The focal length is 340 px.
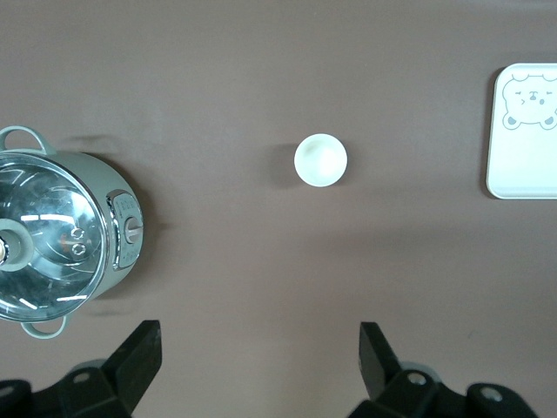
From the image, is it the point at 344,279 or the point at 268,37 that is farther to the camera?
the point at 344,279

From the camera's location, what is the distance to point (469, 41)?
54.8 cm

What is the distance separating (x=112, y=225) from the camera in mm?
474

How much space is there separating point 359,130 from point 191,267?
0.380 m

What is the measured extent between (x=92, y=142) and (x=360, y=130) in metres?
0.459

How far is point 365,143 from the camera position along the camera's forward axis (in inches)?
22.55

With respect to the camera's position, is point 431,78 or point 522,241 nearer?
point 431,78

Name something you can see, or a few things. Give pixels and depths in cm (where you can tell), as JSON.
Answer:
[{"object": "cream bear tray", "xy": [525, 148], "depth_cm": 56.8}, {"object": "glass lid", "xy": [62, 235]}]

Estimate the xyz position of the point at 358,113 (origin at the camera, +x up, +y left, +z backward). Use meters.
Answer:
(0.166, -0.129, -0.566)

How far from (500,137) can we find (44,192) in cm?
75.5

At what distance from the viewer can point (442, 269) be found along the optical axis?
60.2 centimetres

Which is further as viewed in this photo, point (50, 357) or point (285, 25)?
point (50, 357)

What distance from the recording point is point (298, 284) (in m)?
0.608

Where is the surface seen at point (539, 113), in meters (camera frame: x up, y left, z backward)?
(0.166, -0.432, -0.560)

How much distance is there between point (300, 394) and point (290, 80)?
22.53 inches

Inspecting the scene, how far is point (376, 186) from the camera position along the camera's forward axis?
22.95 inches

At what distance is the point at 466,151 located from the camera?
1.878ft

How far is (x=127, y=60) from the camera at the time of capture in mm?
557
